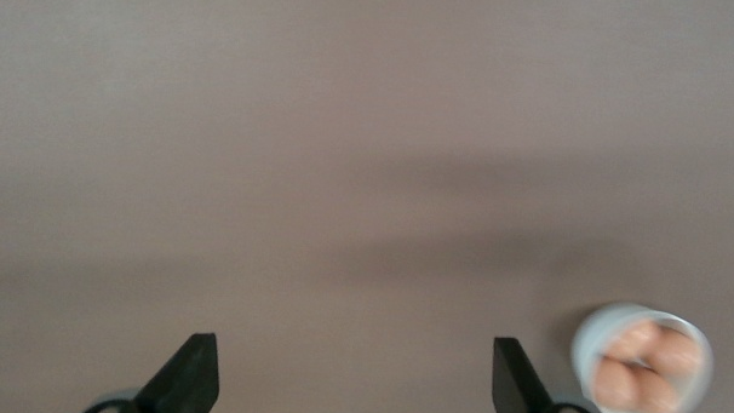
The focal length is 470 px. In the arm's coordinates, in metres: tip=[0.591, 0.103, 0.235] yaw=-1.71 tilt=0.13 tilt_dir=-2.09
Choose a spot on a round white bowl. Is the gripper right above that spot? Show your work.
Round white bowl: pixel (581, 349)
Spot straight below the gripper: (341, 200)
Offset right in the picture ≈ 0.224 m
Offset up in the picture ≈ -0.150 m
Picture right, in the arm's axes = (cos(yaw), sin(yaw)) = (cos(-1.71), sin(-1.71)) = (-0.139, -0.990)
Picture up, in the arm's axes = (-sin(yaw), cos(yaw)) = (0.990, -0.139)
Move = offset right × picture right + offset up × picture up = 0.224 × (-0.139, -0.990) + (-0.150) × (0.990, -0.139) = (-0.180, -0.201) m
New position = tip + move = (0.591, 0.103) + (-0.180, -0.201) = (0.411, -0.098) m
Length of the move = √((-0.180)² + (-0.201)²) = 0.270 m
Lined up (within 0.02 m)? 0.270 ≥ 0.02, so no
